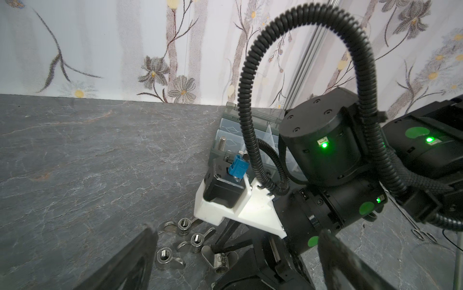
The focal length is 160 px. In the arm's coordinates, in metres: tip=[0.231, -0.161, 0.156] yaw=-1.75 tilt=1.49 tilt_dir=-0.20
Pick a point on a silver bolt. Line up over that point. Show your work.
Silver bolt: at (222, 143)
Going straight down, the gripper lands: below the picture
Offset right in the picture ≈ 0.001 m
Offset up in the picture ≈ 0.258 m
Picture right, in the arm's axes = (cos(yaw), sin(yaw)) = (cos(-1.75), sin(-1.75)) = (-0.178, -0.984)
Picture up, in the arm's axes = (-sin(yaw), cos(yaw)) = (0.984, -0.178)
Move = offset right × picture right + offset up × picture up = 0.001 × (-0.178, -0.984) + 0.258 × (0.984, -0.178) = (0.254, -0.047) m
New position = tip + move = (0.231, -0.161) + (0.254, -0.047) = (0.485, -0.208) m
Length of the move = √(0.254² + (-0.047)²) = 0.258 m
Lined up already (within 0.02 m)? 0.258 ≥ 0.02, so no
